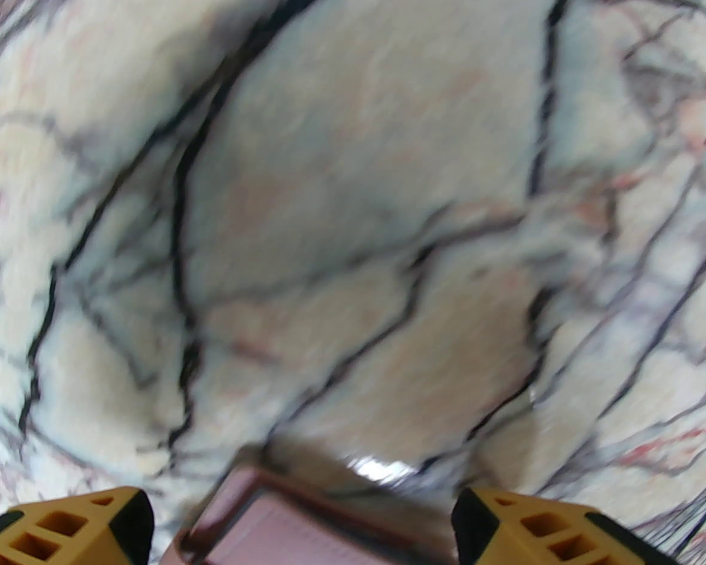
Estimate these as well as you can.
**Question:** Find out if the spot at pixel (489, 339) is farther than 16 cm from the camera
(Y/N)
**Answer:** N

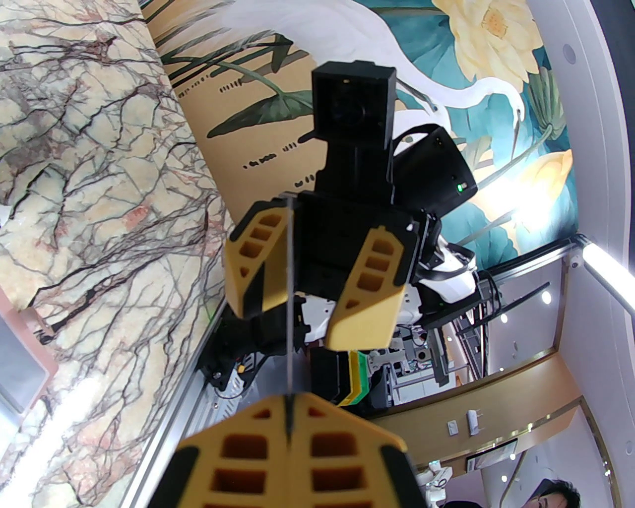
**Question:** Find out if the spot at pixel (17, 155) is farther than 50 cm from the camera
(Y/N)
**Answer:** N

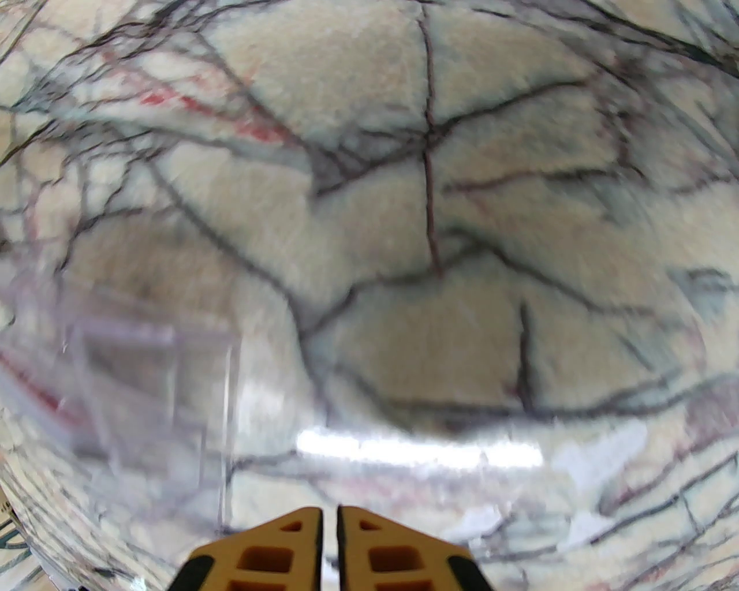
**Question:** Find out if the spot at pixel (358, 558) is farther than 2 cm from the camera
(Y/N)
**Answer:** Y

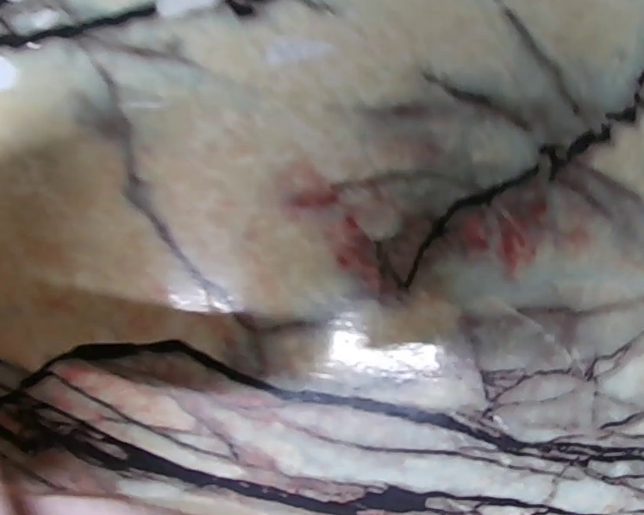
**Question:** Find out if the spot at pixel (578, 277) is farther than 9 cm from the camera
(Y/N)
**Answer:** Y

